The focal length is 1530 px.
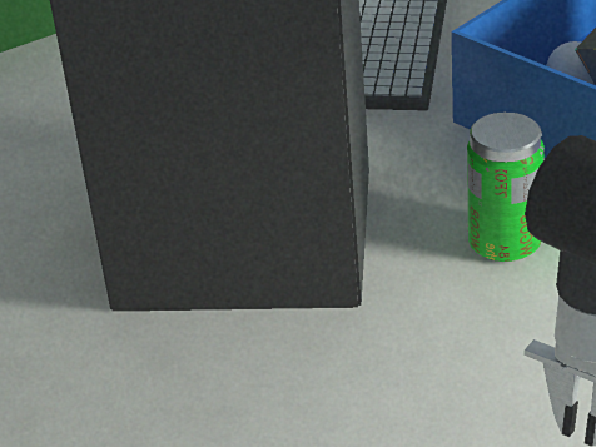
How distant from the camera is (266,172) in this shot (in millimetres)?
1417

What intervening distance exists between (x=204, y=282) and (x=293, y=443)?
0.21 metres

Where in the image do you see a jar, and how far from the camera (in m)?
(501, 184), 1.484 m

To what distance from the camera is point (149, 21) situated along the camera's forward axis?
1330mm

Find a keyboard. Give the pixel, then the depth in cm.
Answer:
[402,15], 193.3 cm

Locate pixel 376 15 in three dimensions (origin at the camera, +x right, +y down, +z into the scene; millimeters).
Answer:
(100, -265, 1944)

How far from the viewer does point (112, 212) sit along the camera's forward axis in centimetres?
145.8

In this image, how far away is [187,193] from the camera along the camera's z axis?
1439mm

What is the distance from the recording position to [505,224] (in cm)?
151.2

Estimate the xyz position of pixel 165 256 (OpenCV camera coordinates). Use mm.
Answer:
(-128, 31, 1486)

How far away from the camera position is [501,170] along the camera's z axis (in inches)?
58.02

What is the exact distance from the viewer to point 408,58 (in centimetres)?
184.9

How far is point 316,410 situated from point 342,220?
181 mm

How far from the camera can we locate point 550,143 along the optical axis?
1660mm
